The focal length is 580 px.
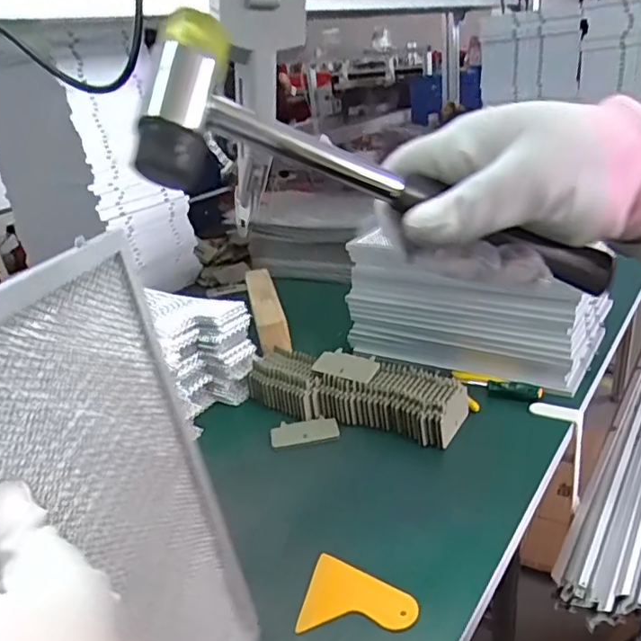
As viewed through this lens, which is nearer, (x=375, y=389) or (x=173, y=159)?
(x=173, y=159)

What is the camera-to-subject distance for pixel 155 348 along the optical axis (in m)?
0.39

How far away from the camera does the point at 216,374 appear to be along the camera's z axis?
32.52 inches

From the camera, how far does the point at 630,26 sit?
3.583 feet

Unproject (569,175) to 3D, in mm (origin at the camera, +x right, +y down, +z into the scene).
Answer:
(96, -55, 226)

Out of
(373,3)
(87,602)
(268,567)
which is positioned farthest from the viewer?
(373,3)

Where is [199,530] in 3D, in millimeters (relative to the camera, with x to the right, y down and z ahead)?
(-88, 153, 418)

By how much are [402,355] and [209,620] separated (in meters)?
0.53

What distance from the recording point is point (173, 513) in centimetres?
40.6

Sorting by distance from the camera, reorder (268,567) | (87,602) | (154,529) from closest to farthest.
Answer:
(87,602)
(154,529)
(268,567)

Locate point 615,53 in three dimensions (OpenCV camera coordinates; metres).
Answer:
(0.567, -0.511, 1.140)

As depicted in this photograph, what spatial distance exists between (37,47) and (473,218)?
1073mm

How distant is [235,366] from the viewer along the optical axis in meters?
0.82

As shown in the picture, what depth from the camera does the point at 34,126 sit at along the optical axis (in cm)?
116.7

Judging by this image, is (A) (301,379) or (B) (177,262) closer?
(A) (301,379)

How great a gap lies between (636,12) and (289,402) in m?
0.96

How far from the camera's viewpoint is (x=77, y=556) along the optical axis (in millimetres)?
211

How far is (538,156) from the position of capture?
0.23m

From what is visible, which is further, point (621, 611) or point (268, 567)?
point (621, 611)

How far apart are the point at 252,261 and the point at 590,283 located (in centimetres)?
107.6

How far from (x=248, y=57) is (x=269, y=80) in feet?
0.07

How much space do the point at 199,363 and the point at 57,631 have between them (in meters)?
0.64

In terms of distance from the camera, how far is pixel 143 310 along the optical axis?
0.38 meters
